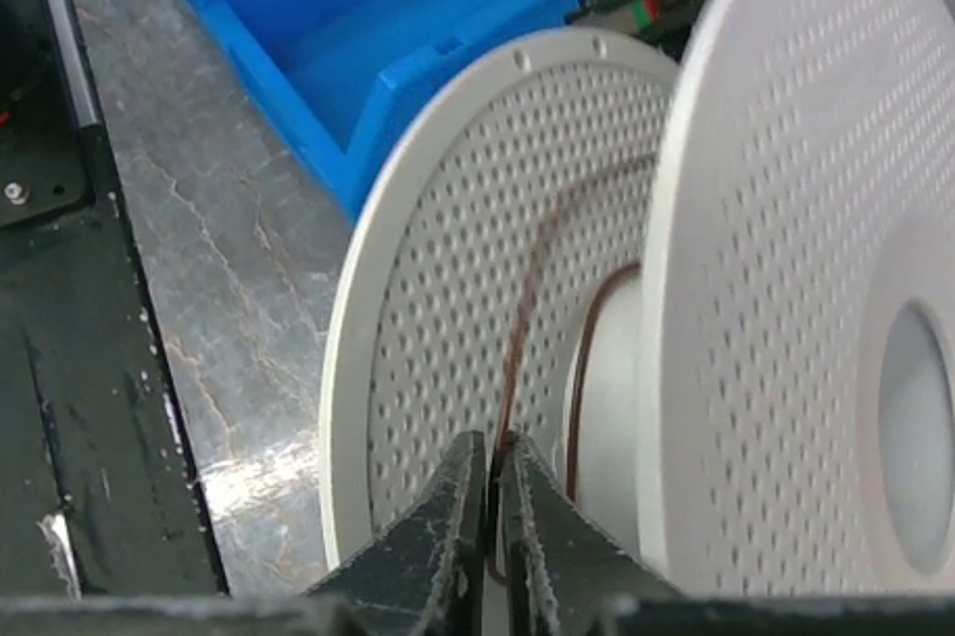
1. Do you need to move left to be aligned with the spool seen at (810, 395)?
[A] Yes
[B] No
B
